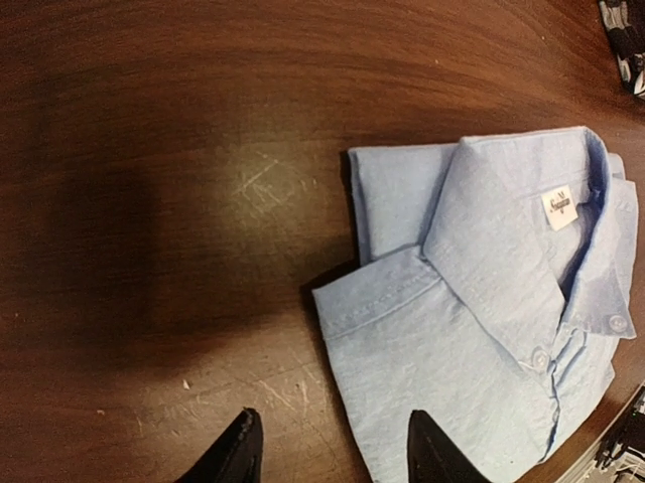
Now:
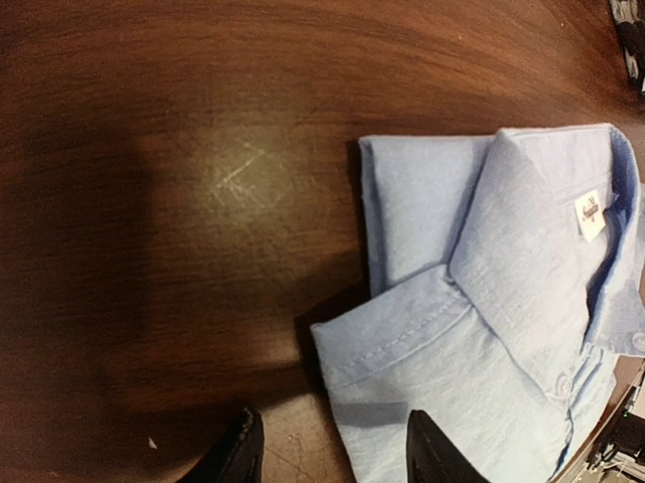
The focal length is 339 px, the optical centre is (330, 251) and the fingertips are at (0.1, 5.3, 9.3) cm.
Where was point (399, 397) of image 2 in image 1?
[381, 349]
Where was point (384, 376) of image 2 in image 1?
[368, 329]
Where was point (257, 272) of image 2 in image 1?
[273, 249]
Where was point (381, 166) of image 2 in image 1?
[364, 170]
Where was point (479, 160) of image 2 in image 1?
[446, 163]
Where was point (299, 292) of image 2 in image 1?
[305, 265]
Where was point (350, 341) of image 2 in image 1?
[341, 301]
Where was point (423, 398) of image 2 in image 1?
[402, 351]
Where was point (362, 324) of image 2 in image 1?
[350, 288]
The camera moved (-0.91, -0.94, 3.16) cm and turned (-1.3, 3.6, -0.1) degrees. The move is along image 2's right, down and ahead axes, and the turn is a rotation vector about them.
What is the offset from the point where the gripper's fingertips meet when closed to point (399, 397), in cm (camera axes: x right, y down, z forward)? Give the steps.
In image 1: (381, 349)
Lens distortion: too large to triangulate
Depth by eye ≈ 9.6 cm
Right of the camera ≈ 2.1 cm
Down from the camera ≈ 4.5 cm
Offset = (right, down, depth) - fingertips = (2.1, 4.5, 9.6) - (0.1, 5.3, 9.3) = (2.0, -0.8, 0.3) cm
Is that point where the fingertips would close? maybe
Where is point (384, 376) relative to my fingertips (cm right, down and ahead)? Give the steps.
In image 1: (368, 329)
Lens distortion: too large to triangulate
Depth by eye ≈ 9.3 cm
Right of the camera ≈ 1.5 cm
Down from the camera ≈ 3.6 cm
Offset = (right, down, depth) - fingertips = (1.5, 3.6, 9.3) - (0.1, 5.3, 9.3) = (1.4, -1.7, 0.0) cm
Is that point where the fingertips would close? maybe
